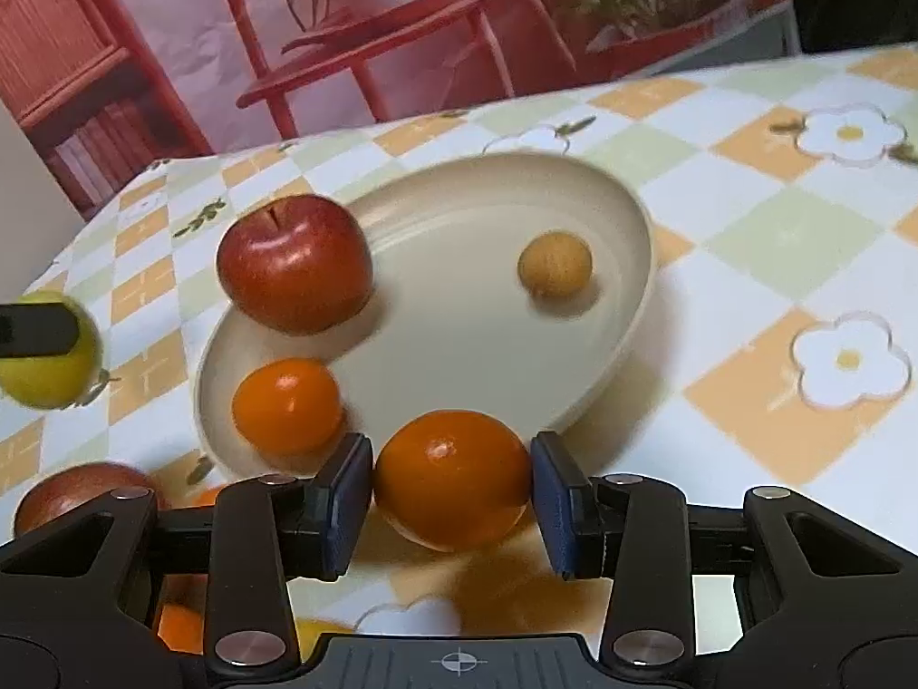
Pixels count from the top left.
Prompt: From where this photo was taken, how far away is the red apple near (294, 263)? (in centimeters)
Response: 27.5cm, roughly.

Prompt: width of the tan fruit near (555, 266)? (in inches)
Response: Close to 1.1in.

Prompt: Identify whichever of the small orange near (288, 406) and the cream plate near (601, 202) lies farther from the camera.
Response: Probably the cream plate.

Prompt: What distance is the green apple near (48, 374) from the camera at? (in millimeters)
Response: It's about 218mm away.

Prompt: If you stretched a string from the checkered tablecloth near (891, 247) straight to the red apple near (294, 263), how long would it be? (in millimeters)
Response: The distance is about 238mm.

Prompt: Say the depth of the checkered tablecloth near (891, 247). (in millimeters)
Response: Around 218mm.

